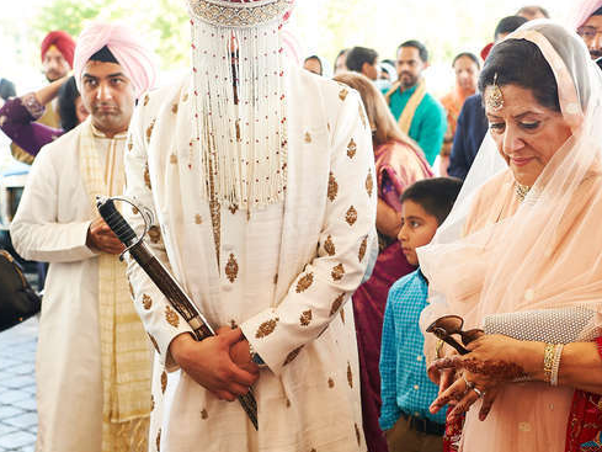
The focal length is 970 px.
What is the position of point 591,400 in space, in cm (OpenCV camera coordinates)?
(57, 35, 190)

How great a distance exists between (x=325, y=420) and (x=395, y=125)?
5.82ft

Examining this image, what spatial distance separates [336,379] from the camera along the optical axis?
249 centimetres

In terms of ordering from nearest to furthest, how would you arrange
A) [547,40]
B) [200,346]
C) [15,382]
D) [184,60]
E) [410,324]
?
[547,40]
[200,346]
[410,324]
[184,60]
[15,382]

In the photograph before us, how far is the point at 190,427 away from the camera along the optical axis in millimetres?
2420

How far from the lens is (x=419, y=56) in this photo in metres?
6.14

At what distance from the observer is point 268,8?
2.32 meters

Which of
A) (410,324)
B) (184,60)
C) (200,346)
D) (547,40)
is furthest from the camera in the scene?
(184,60)

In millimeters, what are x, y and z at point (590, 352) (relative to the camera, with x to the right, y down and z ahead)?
(557, 244, 1855)

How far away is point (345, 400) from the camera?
2496 millimetres

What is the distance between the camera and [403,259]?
146 inches

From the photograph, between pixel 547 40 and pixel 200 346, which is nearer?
pixel 547 40

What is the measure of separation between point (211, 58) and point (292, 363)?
0.79 m

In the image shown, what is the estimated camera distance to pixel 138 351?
3105mm

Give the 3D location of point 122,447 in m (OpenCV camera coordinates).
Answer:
(-0.57, 0.71, 3.08)

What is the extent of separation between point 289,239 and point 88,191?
992 mm

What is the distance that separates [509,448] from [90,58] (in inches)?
75.6

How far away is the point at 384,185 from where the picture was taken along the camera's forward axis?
3.67 meters

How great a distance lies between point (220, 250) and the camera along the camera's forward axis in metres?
2.44

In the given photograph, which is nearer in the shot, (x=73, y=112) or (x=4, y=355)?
(x=73, y=112)

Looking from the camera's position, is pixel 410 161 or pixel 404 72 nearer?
pixel 410 161

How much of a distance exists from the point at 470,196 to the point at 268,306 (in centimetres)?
57

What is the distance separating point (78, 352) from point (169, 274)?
2.74 feet
